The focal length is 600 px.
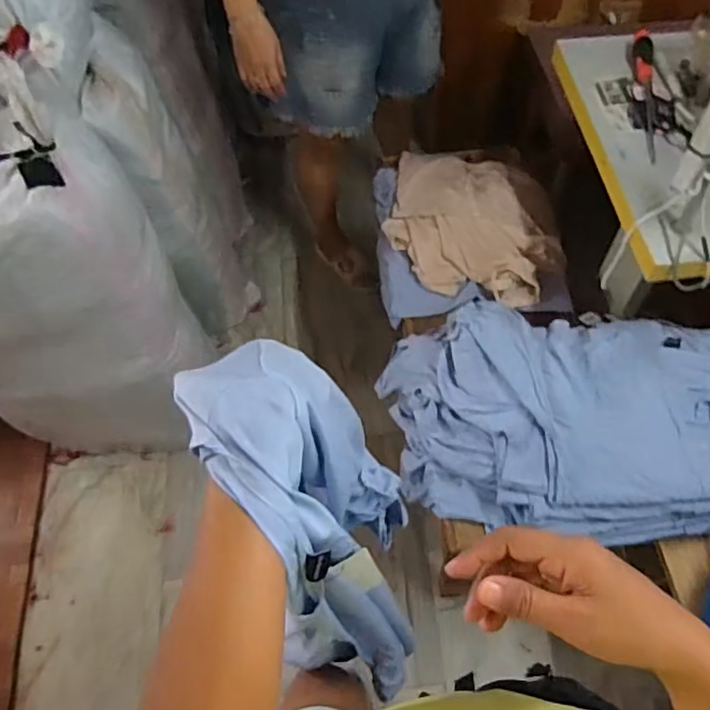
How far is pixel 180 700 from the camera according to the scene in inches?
13.08

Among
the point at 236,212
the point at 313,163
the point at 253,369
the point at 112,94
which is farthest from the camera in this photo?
the point at 236,212

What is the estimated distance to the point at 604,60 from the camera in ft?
3.563

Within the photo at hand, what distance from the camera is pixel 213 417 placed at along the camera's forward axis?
0.428 metres

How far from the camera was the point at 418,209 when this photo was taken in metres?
1.240

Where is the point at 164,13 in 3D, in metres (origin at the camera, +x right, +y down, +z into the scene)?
(-0.419, -0.761, 1.521)

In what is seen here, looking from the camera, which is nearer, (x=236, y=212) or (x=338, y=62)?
(x=338, y=62)

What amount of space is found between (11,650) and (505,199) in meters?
1.457

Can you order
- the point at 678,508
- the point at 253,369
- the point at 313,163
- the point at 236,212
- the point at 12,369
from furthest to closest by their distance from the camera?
the point at 236,212 → the point at 313,163 → the point at 12,369 → the point at 678,508 → the point at 253,369

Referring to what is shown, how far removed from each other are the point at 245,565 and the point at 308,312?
56.98 inches

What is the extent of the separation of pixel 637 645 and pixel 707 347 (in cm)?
79.0

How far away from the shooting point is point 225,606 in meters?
0.367

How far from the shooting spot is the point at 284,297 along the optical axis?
1811 mm

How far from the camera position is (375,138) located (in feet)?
5.682

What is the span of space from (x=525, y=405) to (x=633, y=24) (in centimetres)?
130.5

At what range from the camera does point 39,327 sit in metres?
1.202

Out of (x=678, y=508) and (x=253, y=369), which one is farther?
(x=678, y=508)

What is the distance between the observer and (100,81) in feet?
3.913

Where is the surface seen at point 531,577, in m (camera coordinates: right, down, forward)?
(0.107, 0.135, 0.344)

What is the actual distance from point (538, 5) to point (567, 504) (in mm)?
1413

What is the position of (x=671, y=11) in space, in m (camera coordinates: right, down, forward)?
(0.840, -0.899, 1.604)

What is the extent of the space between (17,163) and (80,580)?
3.065 feet
